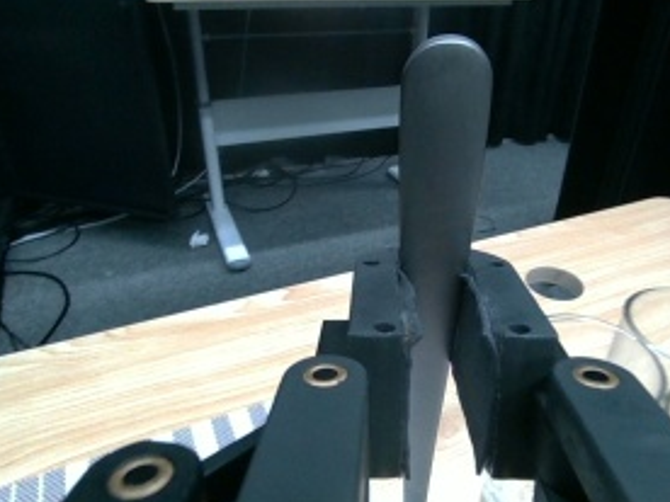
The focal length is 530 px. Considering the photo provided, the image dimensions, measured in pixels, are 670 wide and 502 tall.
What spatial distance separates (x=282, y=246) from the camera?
167.3 cm

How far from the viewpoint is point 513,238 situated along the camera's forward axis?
50.7cm

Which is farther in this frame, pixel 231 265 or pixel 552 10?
pixel 552 10

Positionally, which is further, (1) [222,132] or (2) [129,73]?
(1) [222,132]

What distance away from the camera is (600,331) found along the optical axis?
23.5 cm

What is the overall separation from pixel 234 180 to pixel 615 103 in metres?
1.35

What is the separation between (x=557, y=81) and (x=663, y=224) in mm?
2081

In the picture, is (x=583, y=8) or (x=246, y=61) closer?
(x=246, y=61)

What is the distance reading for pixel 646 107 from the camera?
4.159 ft

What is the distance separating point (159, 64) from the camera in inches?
68.78

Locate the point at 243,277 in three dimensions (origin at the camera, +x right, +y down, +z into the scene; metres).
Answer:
(-0.256, 0.077, 1.529)

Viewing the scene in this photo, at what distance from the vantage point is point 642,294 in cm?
25.0

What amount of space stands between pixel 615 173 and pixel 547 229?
103.4cm

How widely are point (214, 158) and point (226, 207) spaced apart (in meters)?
0.17

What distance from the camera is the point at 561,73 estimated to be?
2339mm

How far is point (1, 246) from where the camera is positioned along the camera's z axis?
1531mm

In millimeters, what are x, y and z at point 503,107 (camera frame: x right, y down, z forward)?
(750, -636, 2304)

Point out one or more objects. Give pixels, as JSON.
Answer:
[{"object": "grey utensil handle", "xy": [443, 156]}]
